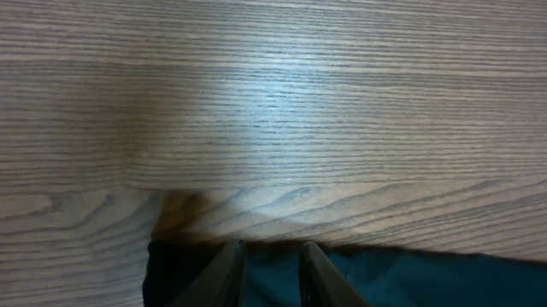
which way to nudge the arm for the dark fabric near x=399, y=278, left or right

right

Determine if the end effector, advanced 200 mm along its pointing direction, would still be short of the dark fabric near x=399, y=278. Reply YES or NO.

NO

